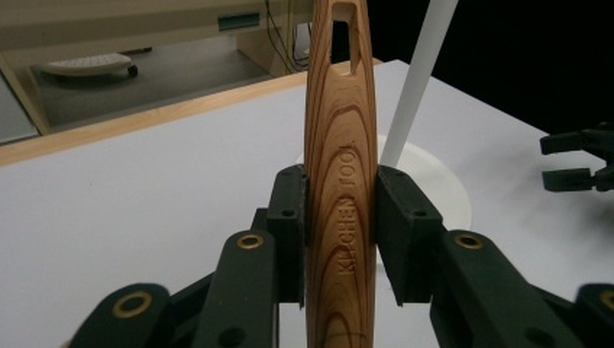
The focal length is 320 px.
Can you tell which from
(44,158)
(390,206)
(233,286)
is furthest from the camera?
(44,158)

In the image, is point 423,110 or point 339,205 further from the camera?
point 423,110

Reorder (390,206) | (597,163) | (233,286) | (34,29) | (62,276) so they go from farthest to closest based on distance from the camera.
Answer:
(34,29), (597,163), (62,276), (390,206), (233,286)

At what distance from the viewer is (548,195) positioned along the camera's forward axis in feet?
1.29

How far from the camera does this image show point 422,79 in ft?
0.88

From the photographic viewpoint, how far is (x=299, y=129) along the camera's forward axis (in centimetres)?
45.0

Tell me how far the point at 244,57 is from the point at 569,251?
6.631 ft

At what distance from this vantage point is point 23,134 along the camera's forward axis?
1.18m

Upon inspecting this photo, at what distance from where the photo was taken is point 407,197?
85 mm

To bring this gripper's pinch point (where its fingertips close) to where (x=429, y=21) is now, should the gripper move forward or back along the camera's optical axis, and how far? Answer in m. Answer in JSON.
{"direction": "forward", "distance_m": 0.130}

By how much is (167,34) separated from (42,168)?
1177mm

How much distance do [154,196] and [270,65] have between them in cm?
164.8

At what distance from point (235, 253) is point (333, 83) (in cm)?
5.7

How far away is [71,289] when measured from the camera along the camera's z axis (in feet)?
0.84

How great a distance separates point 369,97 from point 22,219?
0.37 m

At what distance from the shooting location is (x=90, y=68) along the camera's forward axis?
5.082 feet

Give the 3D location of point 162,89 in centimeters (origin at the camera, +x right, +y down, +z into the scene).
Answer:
(-77.2, -45.5, 167.4)

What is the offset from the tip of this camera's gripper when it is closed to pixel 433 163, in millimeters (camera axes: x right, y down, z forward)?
(154, -22, 292)

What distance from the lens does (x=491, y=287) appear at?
5.7cm

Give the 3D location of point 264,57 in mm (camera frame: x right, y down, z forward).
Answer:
(-255, -694, 1863)

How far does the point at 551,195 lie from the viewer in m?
0.39

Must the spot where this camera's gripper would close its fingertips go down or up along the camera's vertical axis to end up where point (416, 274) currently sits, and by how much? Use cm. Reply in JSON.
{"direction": "down", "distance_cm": 1.8}

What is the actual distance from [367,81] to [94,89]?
1930mm

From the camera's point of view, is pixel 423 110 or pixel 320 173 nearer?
pixel 320 173

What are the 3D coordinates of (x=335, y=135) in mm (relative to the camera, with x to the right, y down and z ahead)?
(8, -12, 95)

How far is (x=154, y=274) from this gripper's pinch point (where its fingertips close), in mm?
229

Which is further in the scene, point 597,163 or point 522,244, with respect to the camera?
point 597,163
